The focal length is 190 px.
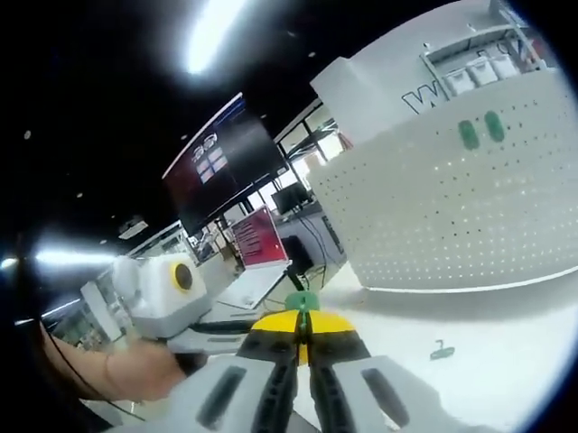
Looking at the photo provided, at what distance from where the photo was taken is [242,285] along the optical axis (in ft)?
2.55

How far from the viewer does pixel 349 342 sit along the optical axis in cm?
6.8

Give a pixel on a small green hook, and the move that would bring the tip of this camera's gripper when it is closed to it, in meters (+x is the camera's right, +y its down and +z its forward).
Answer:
[440,352], offset (0.235, 0.176, 0.079)

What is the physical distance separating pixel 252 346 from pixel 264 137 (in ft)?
2.04

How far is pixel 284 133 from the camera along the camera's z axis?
14.031ft

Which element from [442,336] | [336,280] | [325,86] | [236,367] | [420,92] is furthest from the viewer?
[325,86]

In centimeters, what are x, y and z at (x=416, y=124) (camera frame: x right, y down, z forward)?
(18.2, -15.2, 23.1)

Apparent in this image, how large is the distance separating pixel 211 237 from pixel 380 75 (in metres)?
4.72

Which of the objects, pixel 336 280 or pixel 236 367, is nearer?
pixel 236 367

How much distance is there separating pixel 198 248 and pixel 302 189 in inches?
124.53

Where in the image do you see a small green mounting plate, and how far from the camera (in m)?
(302, 300), 0.137 m

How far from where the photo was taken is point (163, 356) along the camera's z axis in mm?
90

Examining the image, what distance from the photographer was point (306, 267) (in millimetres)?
2756

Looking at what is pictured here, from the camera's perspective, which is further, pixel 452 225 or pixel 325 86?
pixel 325 86

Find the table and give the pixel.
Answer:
(506, 362)

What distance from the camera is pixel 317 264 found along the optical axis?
287.0 cm

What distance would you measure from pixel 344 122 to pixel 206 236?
3943 mm

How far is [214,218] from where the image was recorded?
2.484 ft

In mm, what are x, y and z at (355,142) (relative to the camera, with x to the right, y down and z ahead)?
(817, -1174, 2607)

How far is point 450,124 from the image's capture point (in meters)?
0.19

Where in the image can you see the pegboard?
(470, 216)
